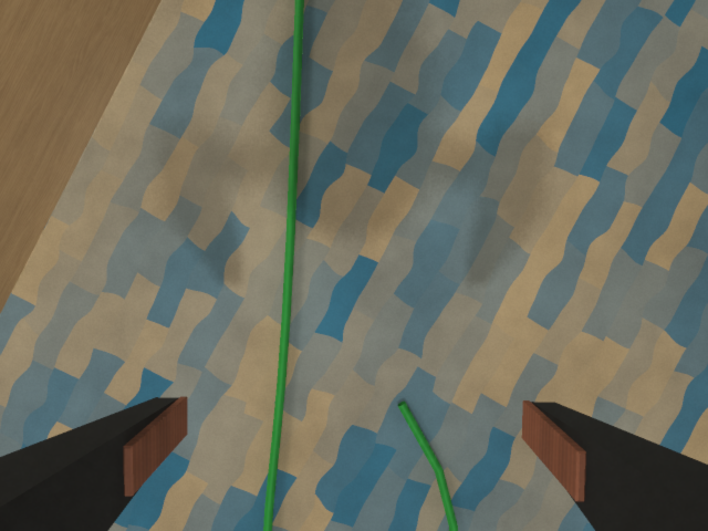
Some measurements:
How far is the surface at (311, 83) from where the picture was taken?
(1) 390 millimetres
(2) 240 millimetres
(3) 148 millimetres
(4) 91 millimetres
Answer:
(2) 240 millimetres
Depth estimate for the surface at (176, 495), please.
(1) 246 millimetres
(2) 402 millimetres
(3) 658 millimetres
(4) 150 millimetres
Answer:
(1) 246 millimetres
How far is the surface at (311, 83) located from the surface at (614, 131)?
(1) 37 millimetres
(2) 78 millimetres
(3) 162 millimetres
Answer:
(3) 162 millimetres
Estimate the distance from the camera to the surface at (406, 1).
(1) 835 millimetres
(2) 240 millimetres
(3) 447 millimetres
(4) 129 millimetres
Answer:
(2) 240 millimetres
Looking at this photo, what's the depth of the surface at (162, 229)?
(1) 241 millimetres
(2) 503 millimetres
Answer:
(1) 241 millimetres
